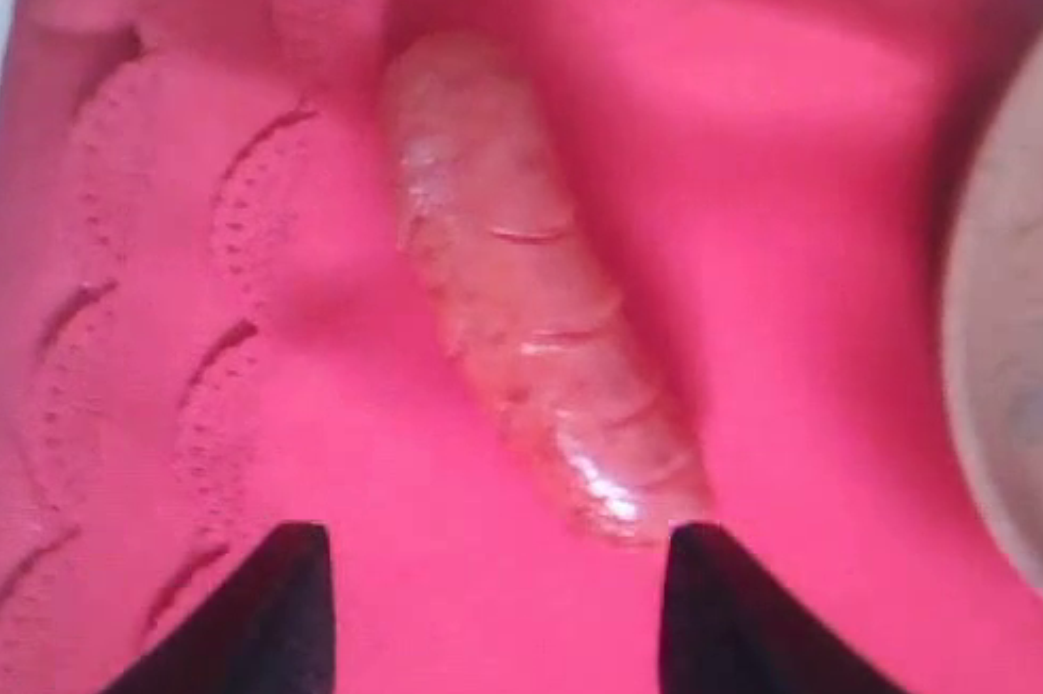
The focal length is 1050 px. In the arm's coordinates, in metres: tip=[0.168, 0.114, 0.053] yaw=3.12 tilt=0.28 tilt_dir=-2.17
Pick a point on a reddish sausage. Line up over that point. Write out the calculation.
Reddish sausage: at (518, 352)
Going straight down, the gripper lands at: (436, 451)
Error right in the image ≈ 0.010 m
Error up in the image ≈ 0.022 m
Image right, in the arm's axes = (cos(yaw), sin(yaw)) = (cos(3.12), sin(3.12)) = (-1.000, 0.022)
Image up, in the arm's axes = (-sin(yaw), cos(yaw)) = (-0.022, -1.000)
Move = error right × image right + error up × image up = 0.010 × (-1.000, 0.022) + 0.022 × (-0.022, -1.000) = (-0.010, -0.022) m
Goal = tip + move = (0.168, 0.114) + (-0.010, -0.022) = (0.158, 0.092) m
Distance to move = √((-0.010)² + (-0.022)²) = 0.024 m
Lined up before the move (within 0.02 m)? 0.024 ≥ 0.02, so no
